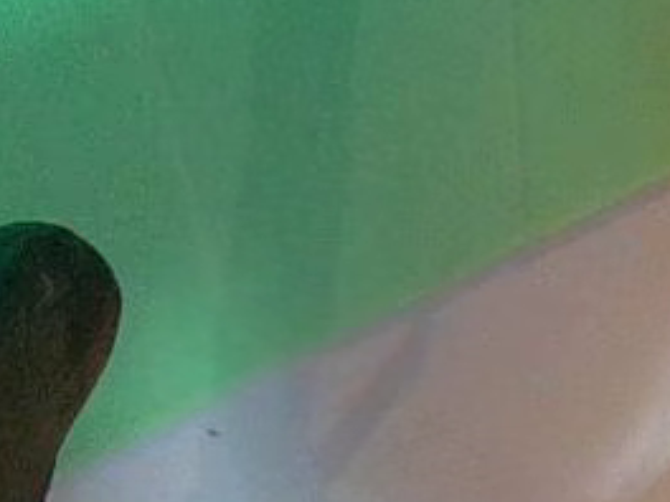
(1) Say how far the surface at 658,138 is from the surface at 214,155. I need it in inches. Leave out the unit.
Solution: 7.8
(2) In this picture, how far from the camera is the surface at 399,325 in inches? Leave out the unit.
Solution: 16.2
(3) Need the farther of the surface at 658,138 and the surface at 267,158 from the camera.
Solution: surface at 658,138
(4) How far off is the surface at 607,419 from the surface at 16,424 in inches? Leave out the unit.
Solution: 19.6
